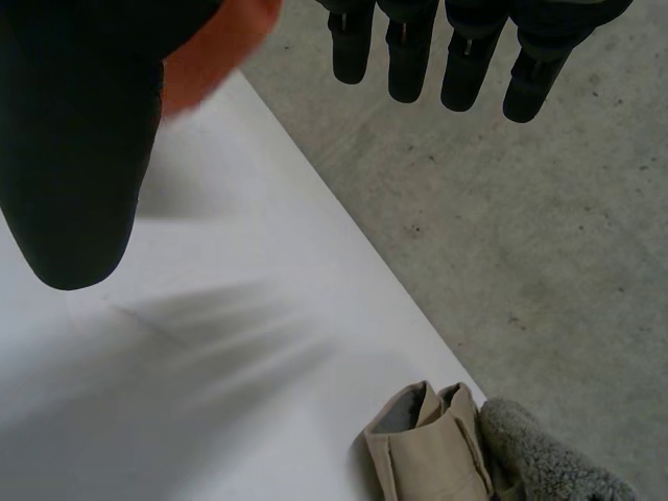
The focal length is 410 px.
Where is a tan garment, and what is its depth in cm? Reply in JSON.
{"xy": [421, 438], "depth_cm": 24.6}
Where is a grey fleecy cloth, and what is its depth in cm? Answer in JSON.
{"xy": [541, 469], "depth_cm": 22.3}
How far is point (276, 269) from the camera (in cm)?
38.1
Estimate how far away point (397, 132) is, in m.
0.69
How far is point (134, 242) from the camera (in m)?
0.26
